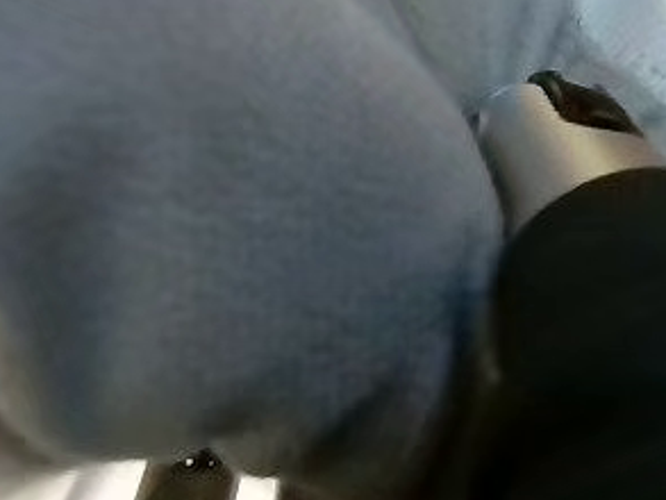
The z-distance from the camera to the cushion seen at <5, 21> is 2.4 inches.
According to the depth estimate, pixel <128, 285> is 2.5 inches from the camera.
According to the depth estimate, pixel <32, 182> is 2.4 inches from the camera.
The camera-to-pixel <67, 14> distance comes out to 2.4 inches.
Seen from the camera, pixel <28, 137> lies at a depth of 2.4 inches.
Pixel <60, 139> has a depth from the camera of 2.4 inches.
